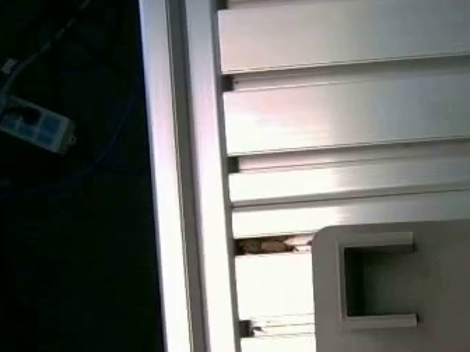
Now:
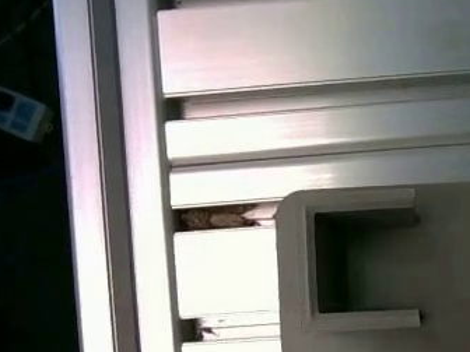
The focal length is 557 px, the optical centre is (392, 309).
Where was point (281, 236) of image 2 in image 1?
[317, 261]
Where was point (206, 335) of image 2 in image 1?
[256, 332]
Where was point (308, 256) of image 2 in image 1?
[340, 277]
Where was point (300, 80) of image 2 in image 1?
[329, 143]
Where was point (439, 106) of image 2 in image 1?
[431, 163]
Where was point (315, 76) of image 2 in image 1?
[340, 140]
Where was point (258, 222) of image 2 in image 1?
[296, 248]
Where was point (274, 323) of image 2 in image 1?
[309, 323]
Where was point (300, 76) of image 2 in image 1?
[329, 140]
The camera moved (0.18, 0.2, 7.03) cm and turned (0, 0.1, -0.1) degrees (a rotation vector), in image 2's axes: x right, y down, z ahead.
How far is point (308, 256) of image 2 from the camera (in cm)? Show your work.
In image 1: (340, 277)
Lens distortion: small
Corrected for the turn = (340, 277) rotated by (0, -0.1, 0.1) degrees = (339, 277)
Shift in x = 339 - 308 = 31 px
Pixels from centre = 339 - 392 = -53 px
Depth = (focal length · move right - pixels from centre · move ahead) / shift = (557 · 0.18 - (-53) · 7.03) / 31 = (100.26 - (-372.59)) / 31 = 472.85 / 31 = 15.3 cm
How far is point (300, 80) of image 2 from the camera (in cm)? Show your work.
In image 1: (329, 143)
Lens distortion: small
Corrected for the turn = (329, 143) rotated by (0, -0.1, 0.1) degrees = (328, 143)
Shift in y = 143 - 80 = 63 px
Pixels from centre = 143 - 309 = -166 px
Depth = (focal length · move down - pixels from centre · move ahead) / shift = (557 · 0.2 - (-166) · 7.03) / 63 = (111.4 - (-1166.98)) / 63 = 1278.38 / 63 = 20.3 cm
